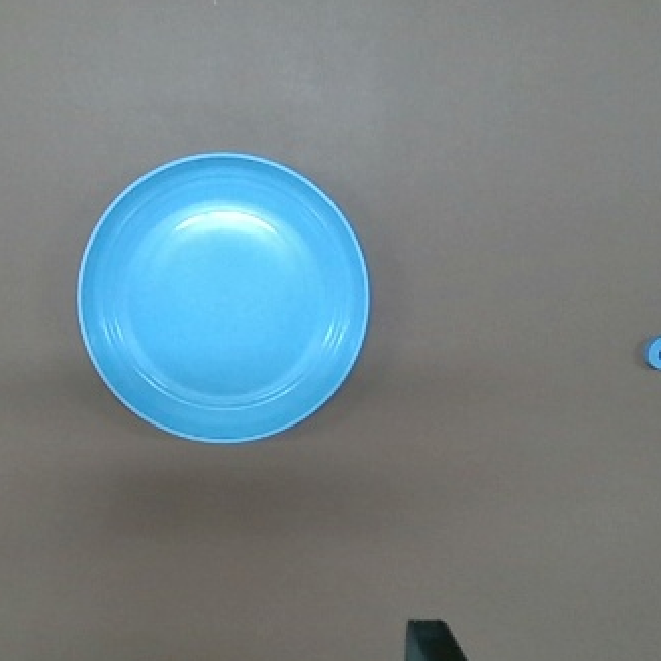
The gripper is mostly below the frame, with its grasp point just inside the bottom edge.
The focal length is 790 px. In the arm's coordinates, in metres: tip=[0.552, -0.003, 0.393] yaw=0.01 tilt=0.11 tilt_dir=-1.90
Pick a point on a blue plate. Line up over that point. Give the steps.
Blue plate: pixel (223, 286)
Spot straight below the gripper: (232, 322)
Error right in the picture ≈ -0.006 m
Error up in the picture ≈ 0.025 m
Picture right, in the arm's axes = (cos(yaw), sin(yaw)) = (cos(0.01), sin(0.01)) = (1.000, 0.010)
Picture up, in the arm's axes = (-sin(yaw), cos(yaw)) = (-0.010, 1.000)
Move = error right × picture right + error up × picture up = -0.006 × (1.000, 0.010) + 0.025 × (-0.010, 1.000) = (-0.006, 0.025) m
New position = tip + move = (0.552, -0.003) + (-0.006, 0.025) = (0.546, 0.022) m
Length of the move = √((-0.006)² + 0.025²) = 0.026 m
Lined up before the move (within 0.02 m)? 0.026 ≥ 0.02, so no
